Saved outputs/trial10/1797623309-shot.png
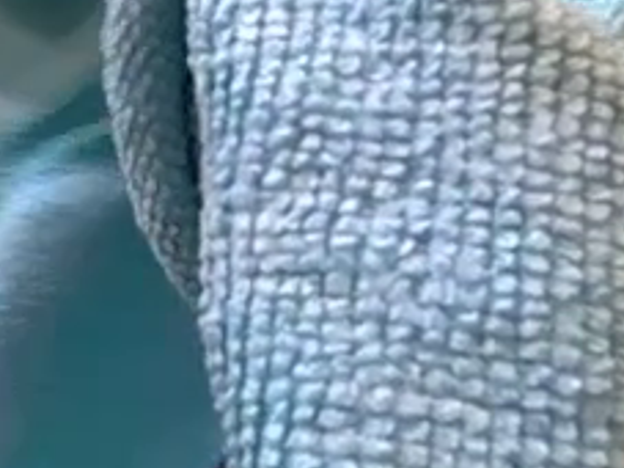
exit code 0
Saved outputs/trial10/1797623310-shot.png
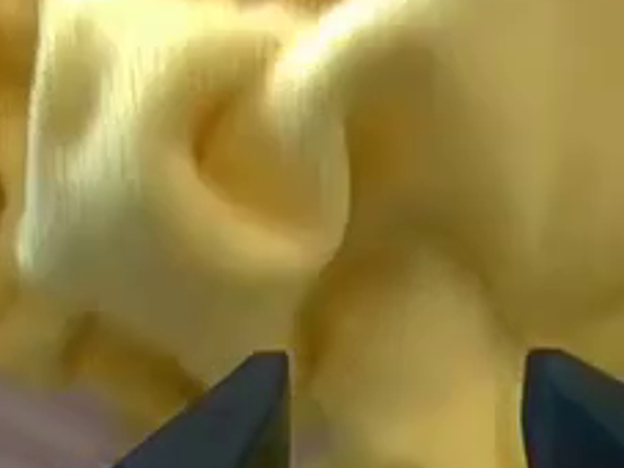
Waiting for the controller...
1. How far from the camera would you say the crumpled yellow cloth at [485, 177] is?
13.5 centimetres
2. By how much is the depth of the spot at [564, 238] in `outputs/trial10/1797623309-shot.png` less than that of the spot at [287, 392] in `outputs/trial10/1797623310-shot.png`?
3.4 centimetres
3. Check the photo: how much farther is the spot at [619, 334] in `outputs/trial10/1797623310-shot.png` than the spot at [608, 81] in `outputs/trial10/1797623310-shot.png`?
2.0 centimetres
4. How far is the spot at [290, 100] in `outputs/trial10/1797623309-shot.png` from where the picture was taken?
6.9 centimetres
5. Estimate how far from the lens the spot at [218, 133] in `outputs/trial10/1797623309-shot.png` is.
7.2 centimetres
